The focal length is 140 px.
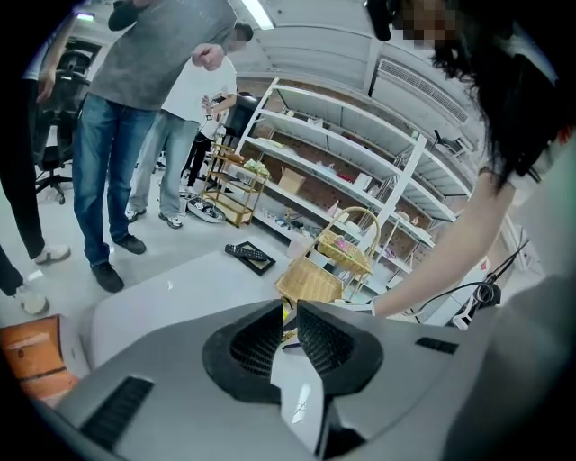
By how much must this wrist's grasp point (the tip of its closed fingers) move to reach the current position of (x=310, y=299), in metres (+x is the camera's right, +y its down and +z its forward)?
(0.064, 0.168, 0.311)

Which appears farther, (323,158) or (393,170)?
(323,158)

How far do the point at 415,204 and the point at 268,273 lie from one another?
7.598 feet

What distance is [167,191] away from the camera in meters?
0.86

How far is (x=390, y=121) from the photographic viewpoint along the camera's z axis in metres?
1.47

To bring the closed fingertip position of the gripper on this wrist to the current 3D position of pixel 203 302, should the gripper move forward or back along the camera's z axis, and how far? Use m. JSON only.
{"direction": "forward", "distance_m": 0.154}

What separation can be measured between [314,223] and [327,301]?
1.74 meters

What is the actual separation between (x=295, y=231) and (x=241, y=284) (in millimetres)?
1407

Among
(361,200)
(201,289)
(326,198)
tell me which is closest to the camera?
(201,289)

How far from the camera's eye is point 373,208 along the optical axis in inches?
66.48

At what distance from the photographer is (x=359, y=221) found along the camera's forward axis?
6.322ft

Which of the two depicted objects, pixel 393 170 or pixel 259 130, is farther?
pixel 259 130

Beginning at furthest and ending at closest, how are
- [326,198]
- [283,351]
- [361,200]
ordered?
1. [326,198]
2. [361,200]
3. [283,351]

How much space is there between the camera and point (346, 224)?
4.874 ft

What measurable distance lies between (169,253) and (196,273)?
2.385ft

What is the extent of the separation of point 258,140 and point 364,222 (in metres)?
1.88

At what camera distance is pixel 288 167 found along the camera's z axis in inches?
81.63

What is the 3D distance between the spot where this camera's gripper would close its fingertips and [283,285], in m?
0.31

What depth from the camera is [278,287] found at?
1.171ft

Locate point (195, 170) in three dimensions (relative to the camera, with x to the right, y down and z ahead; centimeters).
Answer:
(-121.4, -80.6, 148.3)

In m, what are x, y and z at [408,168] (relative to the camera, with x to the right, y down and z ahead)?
(1.252, -0.671, 1.087)

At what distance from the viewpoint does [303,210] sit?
215.1 cm

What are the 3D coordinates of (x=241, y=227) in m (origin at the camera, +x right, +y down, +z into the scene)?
(-0.571, -0.061, 1.589)

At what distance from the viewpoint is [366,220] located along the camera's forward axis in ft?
6.01

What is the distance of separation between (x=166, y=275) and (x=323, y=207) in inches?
81.16

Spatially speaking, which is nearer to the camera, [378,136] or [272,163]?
[378,136]

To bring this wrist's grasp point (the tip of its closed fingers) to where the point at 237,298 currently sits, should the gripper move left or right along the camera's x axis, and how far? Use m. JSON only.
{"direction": "left", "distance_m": 0.143}
